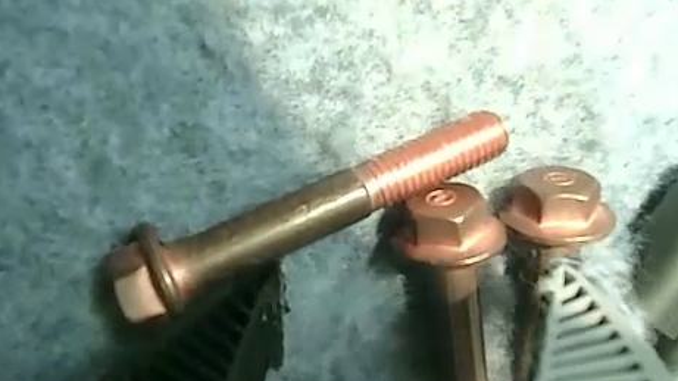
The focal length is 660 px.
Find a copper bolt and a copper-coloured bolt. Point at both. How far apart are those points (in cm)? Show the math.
Copper bolt: at (158, 275), depth ≈ 10.5 cm
Copper-coloured bolt: at (556, 212), depth ≈ 12.0 cm
Gap across the image ≈ 6.9 cm
Depth gap = 12.0 - 10.5 = 1.5 cm
Total distance = √(gap across the image² + depth gap²) = √(6.9² + 1.5²) = 7.1 cm
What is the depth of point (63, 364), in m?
0.118
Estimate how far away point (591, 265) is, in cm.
14.1
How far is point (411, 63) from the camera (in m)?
0.121
